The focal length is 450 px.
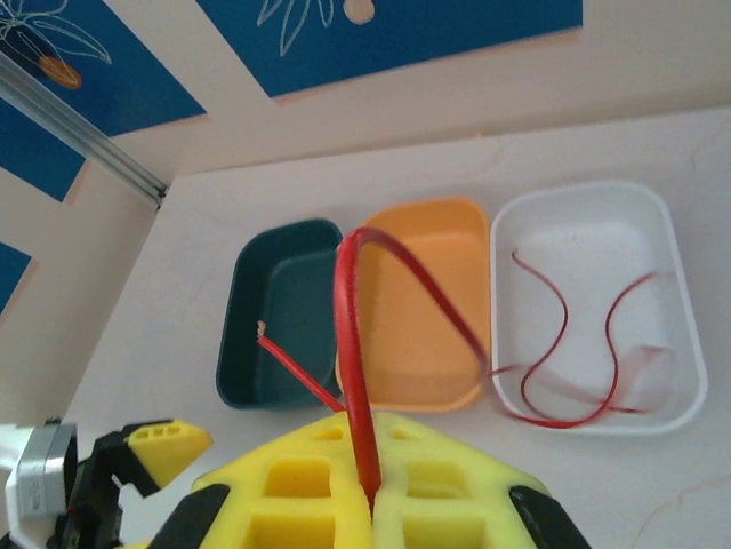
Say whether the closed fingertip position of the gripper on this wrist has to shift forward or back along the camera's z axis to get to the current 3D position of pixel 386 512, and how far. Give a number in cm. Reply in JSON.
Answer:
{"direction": "back", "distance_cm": 3.6}

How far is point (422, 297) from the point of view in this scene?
547 mm

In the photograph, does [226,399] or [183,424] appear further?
[226,399]

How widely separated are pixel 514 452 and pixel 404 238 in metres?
0.283

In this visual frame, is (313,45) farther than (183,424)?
Yes

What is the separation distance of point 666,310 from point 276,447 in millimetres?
456

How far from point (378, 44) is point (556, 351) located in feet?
1.338

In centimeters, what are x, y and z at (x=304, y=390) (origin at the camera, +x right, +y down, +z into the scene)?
(-7.3, 14.4, 55.7)

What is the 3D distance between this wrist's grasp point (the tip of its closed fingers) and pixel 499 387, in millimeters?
340

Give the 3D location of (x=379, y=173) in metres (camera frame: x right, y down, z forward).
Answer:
(0.025, -0.152, 0.676)

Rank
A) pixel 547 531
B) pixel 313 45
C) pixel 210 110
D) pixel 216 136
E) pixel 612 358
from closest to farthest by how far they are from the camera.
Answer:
pixel 547 531 → pixel 612 358 → pixel 313 45 → pixel 210 110 → pixel 216 136

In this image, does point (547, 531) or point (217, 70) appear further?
point (217, 70)

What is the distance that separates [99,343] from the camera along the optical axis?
77.0 cm

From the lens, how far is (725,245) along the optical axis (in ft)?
1.433

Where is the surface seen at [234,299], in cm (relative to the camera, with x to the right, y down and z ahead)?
(-17.1, 3.3, 59.6)

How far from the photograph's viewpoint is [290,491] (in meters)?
0.073

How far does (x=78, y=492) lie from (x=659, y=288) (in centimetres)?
52.3

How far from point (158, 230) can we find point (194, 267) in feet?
0.514

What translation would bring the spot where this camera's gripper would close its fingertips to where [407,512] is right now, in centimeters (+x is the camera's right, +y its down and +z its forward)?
(0.4, -0.2, -3.5)

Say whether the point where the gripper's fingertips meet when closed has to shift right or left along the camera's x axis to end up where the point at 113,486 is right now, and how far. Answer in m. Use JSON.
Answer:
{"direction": "left", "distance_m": 0.197}

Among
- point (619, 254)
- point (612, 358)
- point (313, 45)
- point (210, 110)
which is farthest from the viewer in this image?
point (210, 110)

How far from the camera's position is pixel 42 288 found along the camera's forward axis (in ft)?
2.470

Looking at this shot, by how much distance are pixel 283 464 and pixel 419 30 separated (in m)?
0.544

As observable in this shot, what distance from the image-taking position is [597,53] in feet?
1.616

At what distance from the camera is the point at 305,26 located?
1.766ft

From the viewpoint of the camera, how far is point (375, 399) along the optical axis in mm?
512

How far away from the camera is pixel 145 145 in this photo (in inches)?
32.55
